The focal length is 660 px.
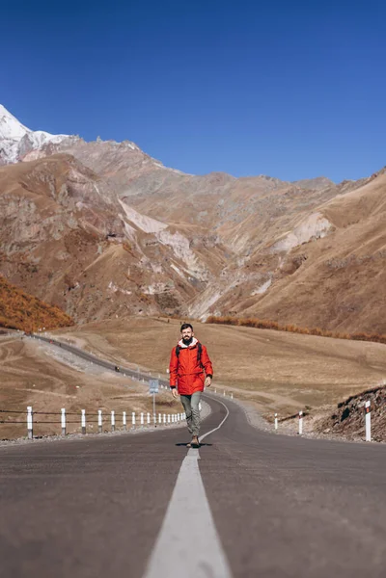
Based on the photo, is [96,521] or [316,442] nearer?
[96,521]

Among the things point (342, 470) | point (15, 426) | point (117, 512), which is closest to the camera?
point (117, 512)

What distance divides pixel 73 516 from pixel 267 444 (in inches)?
499

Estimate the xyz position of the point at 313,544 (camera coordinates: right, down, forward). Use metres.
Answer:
(0.61, 1.30, 3.35)

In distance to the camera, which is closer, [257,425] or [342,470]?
[342,470]

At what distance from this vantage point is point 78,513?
429 cm

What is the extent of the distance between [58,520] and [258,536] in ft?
4.22

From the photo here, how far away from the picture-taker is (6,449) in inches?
585

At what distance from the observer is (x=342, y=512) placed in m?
4.34

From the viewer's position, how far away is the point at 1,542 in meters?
3.46

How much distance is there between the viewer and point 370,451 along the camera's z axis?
13344 millimetres

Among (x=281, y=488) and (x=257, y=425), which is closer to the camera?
(x=281, y=488)

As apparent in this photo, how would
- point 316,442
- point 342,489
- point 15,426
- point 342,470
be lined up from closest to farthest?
point 342,489, point 342,470, point 316,442, point 15,426

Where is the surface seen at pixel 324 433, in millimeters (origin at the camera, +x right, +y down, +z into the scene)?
(5595, 6128, 27953)

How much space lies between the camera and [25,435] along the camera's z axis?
3750 centimetres

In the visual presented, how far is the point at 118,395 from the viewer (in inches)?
3036

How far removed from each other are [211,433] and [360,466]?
1616cm

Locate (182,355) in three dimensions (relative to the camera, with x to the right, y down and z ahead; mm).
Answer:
(-203, 1346, 13203)

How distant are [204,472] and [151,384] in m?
46.0

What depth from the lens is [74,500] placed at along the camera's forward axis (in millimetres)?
4934

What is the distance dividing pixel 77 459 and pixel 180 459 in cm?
149

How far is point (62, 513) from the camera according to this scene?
4316 mm

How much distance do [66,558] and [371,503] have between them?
267cm
